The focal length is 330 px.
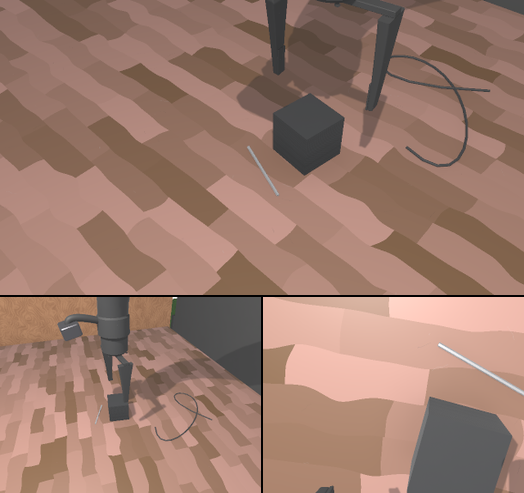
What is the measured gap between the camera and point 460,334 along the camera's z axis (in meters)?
0.249

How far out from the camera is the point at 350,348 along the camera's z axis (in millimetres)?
261

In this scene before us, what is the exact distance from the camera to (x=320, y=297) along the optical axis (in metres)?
0.256

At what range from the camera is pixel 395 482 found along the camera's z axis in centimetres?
27.8

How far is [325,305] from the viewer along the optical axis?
0.257 m

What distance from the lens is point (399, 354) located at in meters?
0.257
